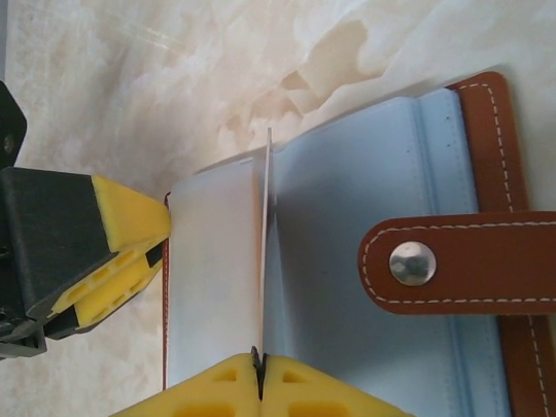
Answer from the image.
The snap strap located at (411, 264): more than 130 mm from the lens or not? no
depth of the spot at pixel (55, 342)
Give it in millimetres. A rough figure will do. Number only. 325
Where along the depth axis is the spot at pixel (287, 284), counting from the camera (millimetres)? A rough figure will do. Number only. 137
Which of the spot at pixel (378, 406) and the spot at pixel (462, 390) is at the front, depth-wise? spot at pixel (378, 406)
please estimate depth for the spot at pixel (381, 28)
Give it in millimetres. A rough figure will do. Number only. 139
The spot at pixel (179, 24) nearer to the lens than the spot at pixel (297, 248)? no
